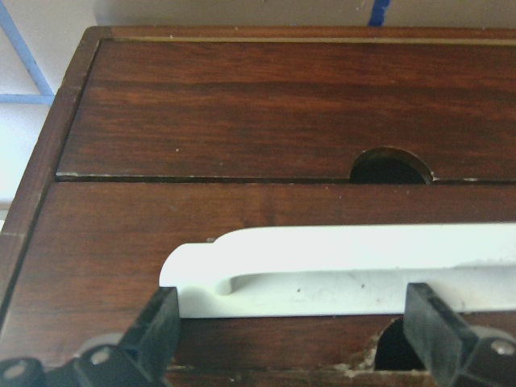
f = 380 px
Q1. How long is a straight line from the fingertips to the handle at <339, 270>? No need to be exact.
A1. 0.04 meters

